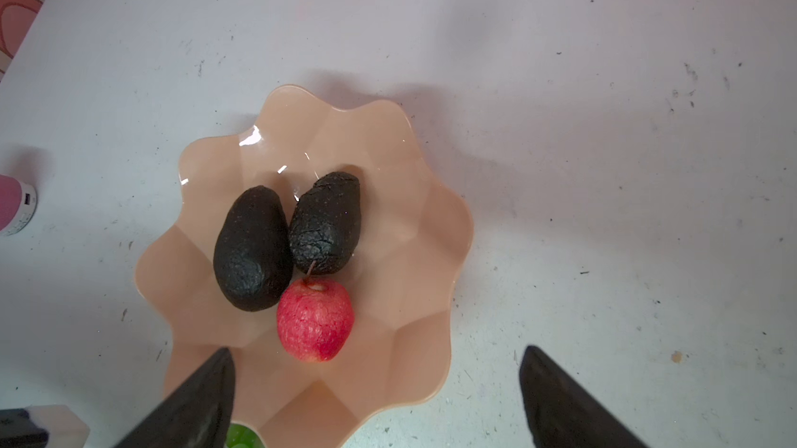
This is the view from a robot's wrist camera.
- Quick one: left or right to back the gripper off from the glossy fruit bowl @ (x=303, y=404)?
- Right
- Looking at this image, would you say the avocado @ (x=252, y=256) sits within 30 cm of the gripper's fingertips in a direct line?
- Yes
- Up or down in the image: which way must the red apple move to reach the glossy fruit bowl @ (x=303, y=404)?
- Down
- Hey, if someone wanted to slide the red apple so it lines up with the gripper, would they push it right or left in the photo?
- Right
